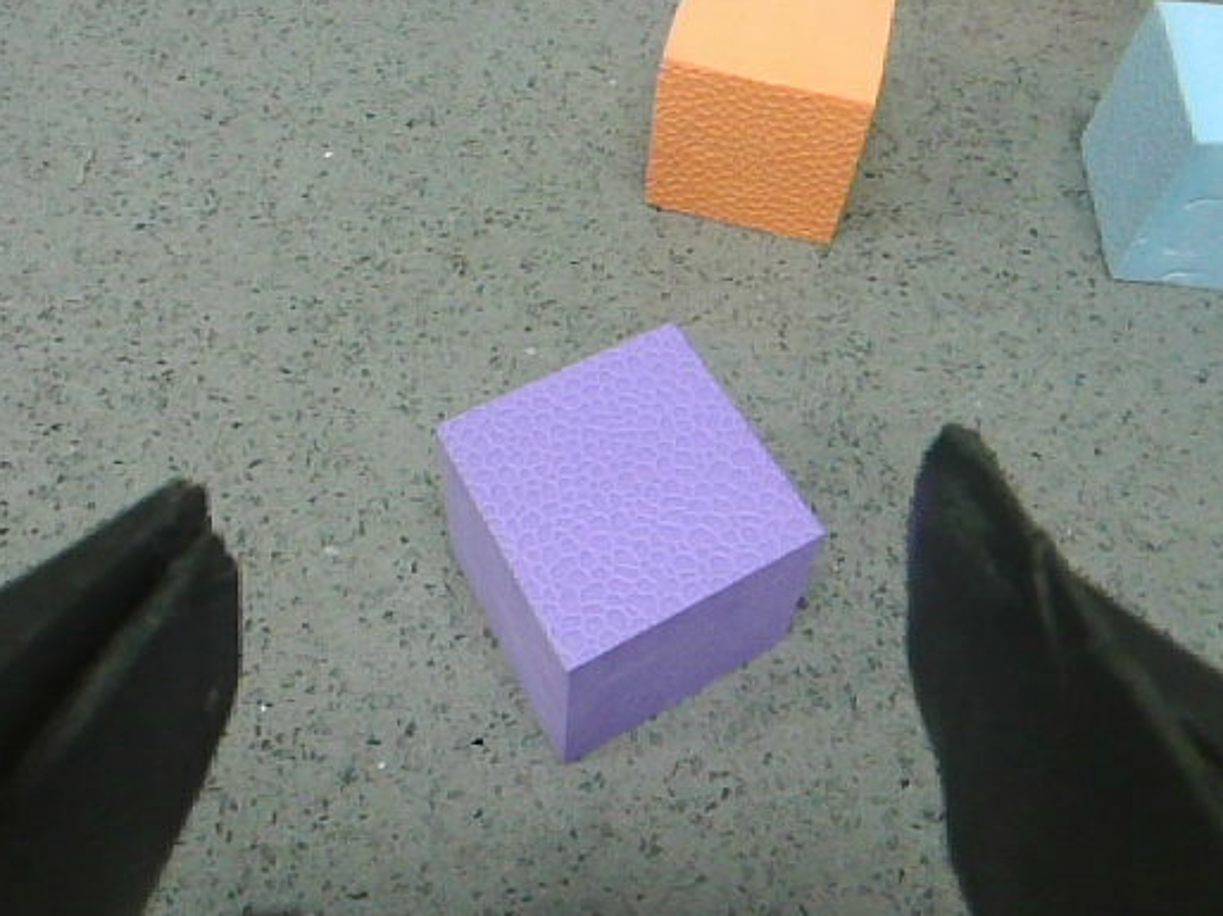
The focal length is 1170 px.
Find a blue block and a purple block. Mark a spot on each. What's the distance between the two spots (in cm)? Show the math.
Blue block: at (1221, 148), depth ≈ 31.1 cm
Purple block: at (634, 541), depth ≈ 23.2 cm
Difference in the image plane ≈ 18.0 cm
Depth difference = 31.1 - 23.2 = 7.9 cm
Total distance = √(difference in the image plane² + depth difference²) = √(18.0² + 7.9²) = 19.7 cm
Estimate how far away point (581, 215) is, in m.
0.362
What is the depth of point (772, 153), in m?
0.333
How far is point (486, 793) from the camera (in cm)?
25.9
